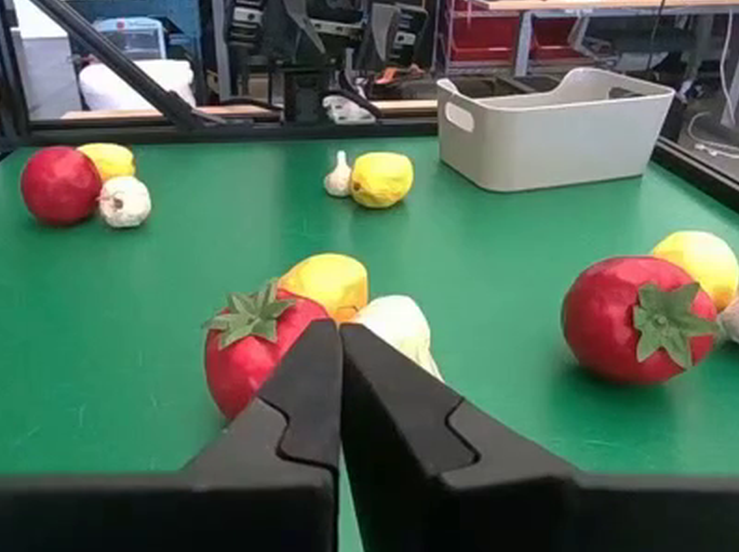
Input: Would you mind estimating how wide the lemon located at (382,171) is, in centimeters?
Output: 5.4 centimeters.
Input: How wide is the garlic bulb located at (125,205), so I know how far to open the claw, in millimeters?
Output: 41 millimeters.
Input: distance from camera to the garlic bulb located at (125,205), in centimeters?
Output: 50.1 centimeters.
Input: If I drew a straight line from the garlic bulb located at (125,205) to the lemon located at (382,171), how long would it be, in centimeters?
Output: 22.0 centimeters.
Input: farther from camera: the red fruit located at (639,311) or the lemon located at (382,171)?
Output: The lemon.
